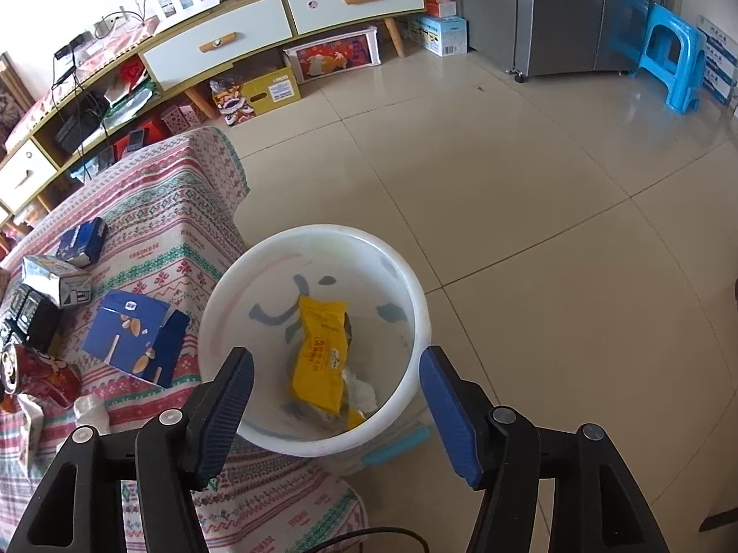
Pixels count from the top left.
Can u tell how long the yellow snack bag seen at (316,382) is Approx. 4.3 in.
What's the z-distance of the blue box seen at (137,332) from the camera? Approx. 9.1 in.
